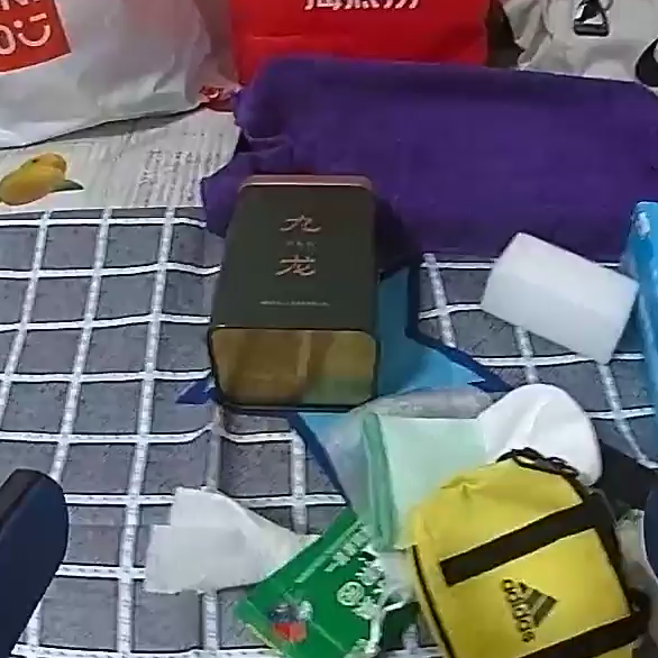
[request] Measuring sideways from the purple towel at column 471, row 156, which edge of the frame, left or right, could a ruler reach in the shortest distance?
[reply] Right
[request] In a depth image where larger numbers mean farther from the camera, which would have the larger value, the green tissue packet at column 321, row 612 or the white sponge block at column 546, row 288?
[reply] The white sponge block
